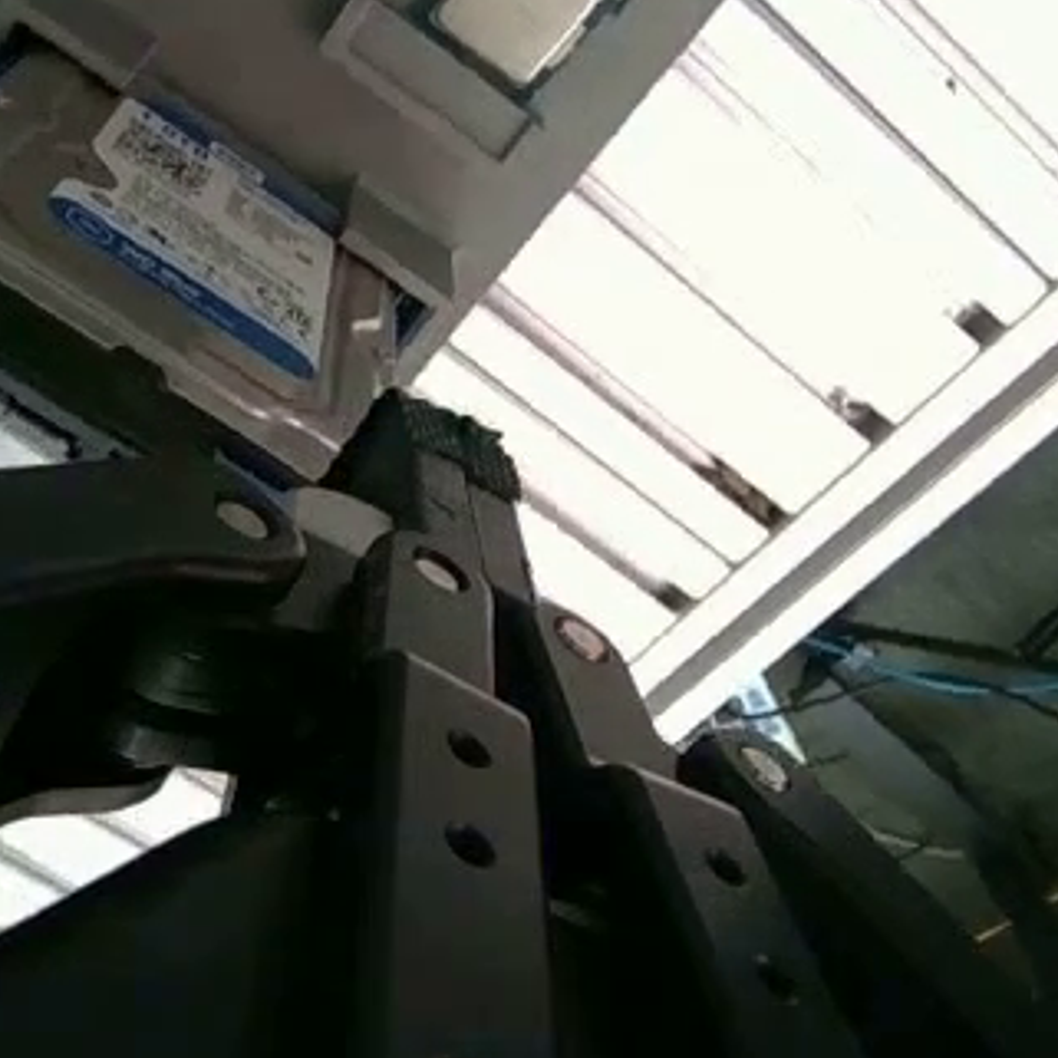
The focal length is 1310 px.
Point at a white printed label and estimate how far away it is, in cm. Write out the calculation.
Position in the image: (189, 219)
Edge pixels: (104, 161), (327, 307)
Size in the image = √((327 - 104)² + (307 - 161)²) = 267 px
True size ≈ 5.5 cm
Depth = focal length · true size / size in the image = 1310 · 5.5 / 267 = 27.0 cm
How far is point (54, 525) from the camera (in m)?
0.100
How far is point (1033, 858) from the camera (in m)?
1.511
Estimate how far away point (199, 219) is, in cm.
27.6
